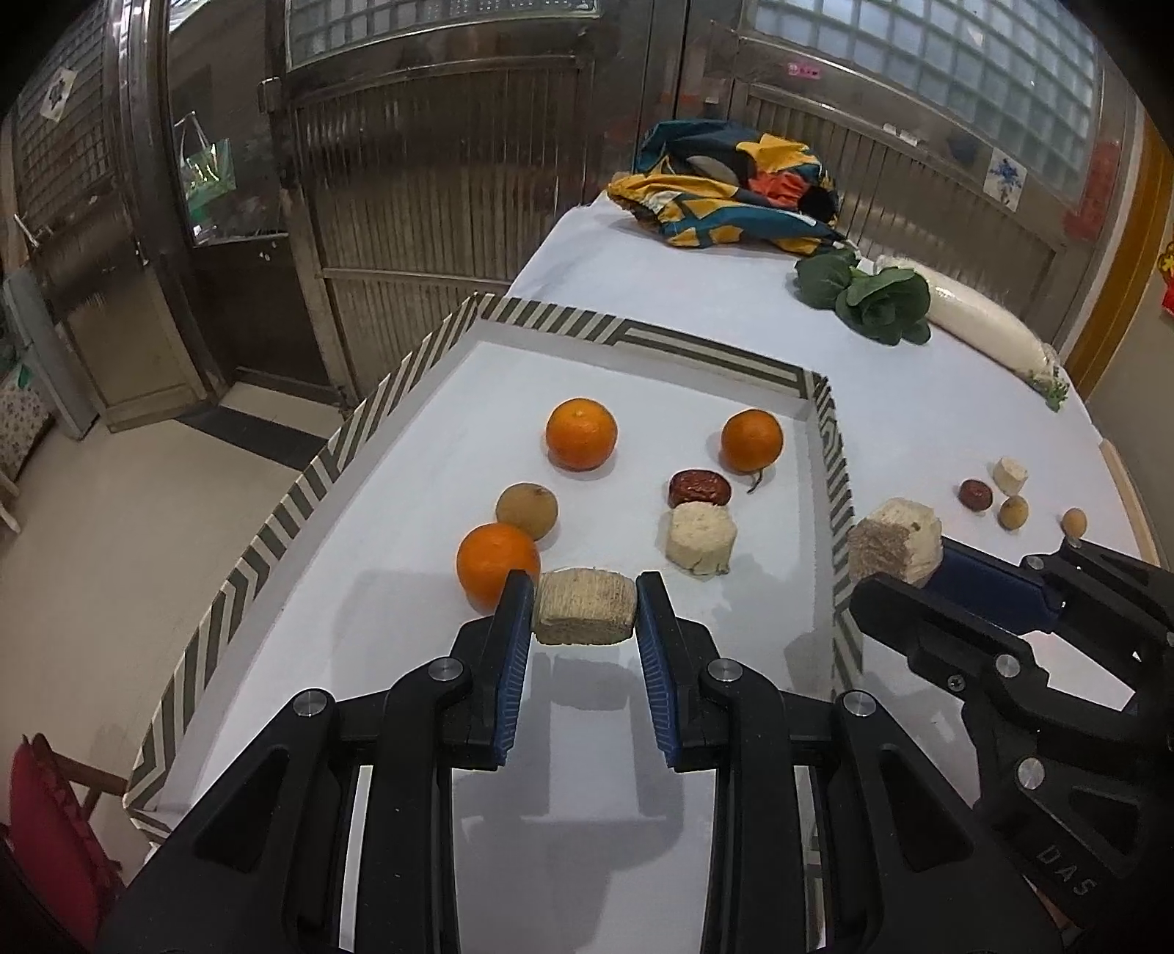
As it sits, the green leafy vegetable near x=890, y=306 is 2.6 in tall.
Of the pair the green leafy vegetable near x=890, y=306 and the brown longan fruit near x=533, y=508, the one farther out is the green leafy vegetable.
